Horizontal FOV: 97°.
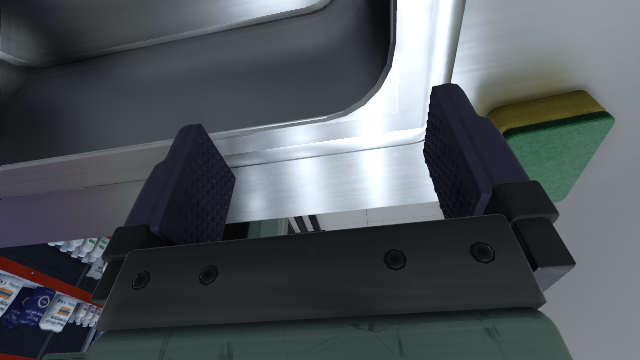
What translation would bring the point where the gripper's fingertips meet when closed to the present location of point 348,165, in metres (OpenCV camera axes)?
(0.026, 0.006, 0.123)

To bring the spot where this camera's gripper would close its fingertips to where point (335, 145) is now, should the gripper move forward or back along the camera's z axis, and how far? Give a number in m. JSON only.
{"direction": "forward", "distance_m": 0.099}

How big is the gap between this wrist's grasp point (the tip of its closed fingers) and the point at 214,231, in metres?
0.061

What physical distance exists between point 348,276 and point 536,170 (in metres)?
0.217

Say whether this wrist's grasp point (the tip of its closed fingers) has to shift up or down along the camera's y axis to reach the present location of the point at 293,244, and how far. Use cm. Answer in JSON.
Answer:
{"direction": "down", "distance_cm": 3.4}

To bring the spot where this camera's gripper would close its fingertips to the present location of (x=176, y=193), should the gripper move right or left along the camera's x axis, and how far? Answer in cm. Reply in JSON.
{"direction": "left", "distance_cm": 5.0}

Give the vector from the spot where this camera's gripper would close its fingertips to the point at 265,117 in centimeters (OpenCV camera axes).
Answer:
(-4.2, -3.0, 9.4)

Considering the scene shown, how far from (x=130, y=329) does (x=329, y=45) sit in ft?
0.854

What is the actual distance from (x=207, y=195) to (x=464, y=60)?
171 mm

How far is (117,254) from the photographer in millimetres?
83

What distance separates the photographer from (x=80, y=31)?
0.327 metres

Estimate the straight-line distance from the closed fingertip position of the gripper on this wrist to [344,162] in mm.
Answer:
122

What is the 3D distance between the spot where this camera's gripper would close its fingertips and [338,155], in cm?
11.5

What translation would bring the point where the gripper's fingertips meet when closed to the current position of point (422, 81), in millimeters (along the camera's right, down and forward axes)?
(68, -46, 58)

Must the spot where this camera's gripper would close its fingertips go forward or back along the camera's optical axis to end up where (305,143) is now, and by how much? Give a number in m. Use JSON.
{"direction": "forward", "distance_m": 0.099}

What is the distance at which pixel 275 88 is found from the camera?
244 millimetres

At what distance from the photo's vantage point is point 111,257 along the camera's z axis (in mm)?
83

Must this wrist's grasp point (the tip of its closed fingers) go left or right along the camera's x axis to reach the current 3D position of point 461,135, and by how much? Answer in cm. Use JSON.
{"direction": "right", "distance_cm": 4.5}

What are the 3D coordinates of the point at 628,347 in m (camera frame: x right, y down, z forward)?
(1.266, 0.687, 1.170)

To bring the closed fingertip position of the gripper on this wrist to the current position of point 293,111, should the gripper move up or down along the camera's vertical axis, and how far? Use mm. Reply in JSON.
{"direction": "up", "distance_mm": 35}
